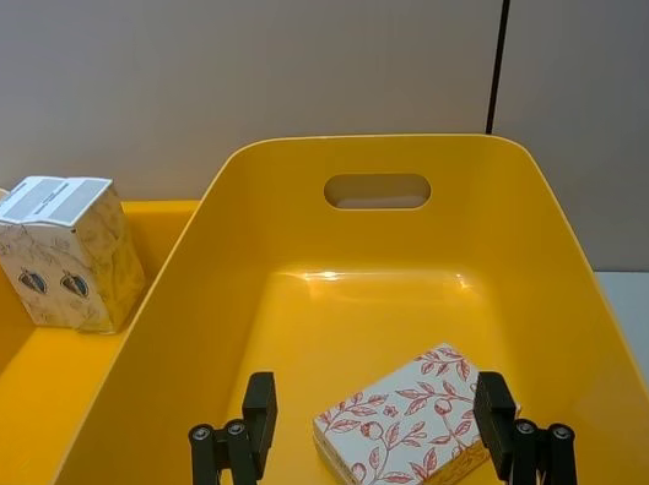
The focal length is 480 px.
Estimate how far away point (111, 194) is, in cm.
34.3
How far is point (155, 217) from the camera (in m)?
0.376
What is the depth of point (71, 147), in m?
0.371
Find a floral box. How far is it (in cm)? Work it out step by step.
Location: (406, 420)
Edges: (380, 379), (435, 475)
Size in the image = √((435 - 380)² + (475 - 379)²) = 111 px
Actual size ≈ 6.2 cm
Depth = focal length · actual size / size in the image = 480 · 6.2 / 111 = 26.8 cm
